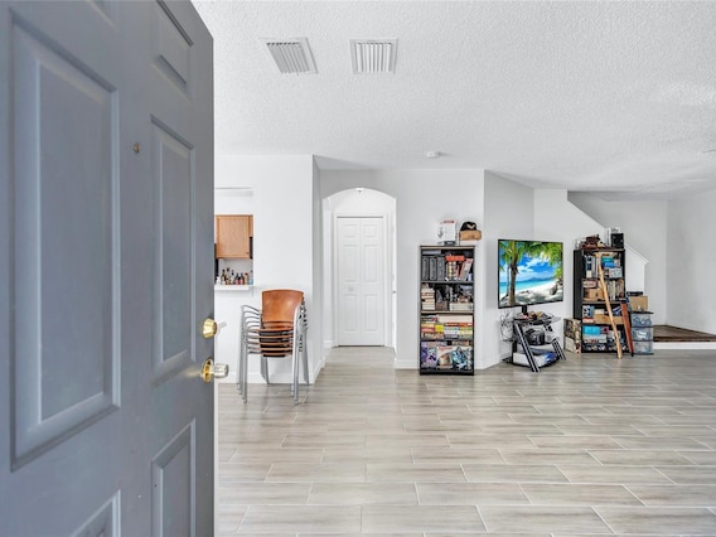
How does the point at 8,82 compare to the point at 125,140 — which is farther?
the point at 125,140

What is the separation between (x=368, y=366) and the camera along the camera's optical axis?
18.5 feet

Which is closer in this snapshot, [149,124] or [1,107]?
[1,107]

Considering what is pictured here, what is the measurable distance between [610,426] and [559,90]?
8.54ft

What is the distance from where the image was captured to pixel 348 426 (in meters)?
3.54

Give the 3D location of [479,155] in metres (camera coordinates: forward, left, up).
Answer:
(4.68, -1.30, 1.20)

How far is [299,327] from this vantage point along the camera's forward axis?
4.23 meters

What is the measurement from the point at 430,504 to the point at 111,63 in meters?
2.43

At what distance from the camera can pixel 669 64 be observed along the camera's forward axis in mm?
2528

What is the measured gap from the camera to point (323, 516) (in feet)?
7.55

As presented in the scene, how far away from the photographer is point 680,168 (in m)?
5.09

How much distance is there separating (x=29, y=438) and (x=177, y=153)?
0.68 meters

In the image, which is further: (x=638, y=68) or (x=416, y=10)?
(x=638, y=68)

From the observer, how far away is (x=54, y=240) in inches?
24.7

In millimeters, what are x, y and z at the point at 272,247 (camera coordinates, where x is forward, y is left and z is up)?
(4842, 923, 226)

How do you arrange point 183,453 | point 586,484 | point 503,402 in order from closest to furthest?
point 183,453
point 586,484
point 503,402

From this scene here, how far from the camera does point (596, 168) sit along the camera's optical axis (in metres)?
5.15

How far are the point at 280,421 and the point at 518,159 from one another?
11.9 ft

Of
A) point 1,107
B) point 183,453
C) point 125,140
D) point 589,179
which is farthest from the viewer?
point 589,179

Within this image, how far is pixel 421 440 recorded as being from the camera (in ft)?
10.6

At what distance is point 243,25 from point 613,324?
6137mm

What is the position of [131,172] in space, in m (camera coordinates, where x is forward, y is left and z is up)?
(0.82, 0.41, 0.18)

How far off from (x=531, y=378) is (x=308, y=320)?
262cm
